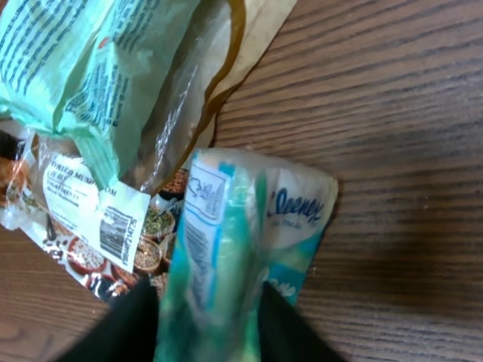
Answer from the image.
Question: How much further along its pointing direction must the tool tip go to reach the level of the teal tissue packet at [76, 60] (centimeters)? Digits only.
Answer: 4.8

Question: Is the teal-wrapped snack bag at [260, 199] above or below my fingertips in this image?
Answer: Above

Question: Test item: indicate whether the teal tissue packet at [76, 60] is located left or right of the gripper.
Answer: left

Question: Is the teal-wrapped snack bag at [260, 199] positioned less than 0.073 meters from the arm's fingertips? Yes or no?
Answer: Yes

